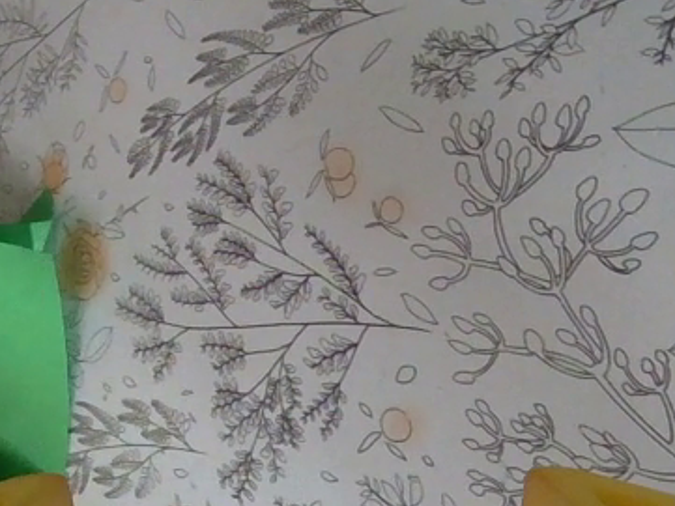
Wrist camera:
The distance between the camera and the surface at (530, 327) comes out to 0.168 m.
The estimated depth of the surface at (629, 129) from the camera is 0.153 m.
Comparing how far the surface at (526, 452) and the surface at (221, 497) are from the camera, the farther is the surface at (221, 497).
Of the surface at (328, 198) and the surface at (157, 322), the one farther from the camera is the surface at (157, 322).
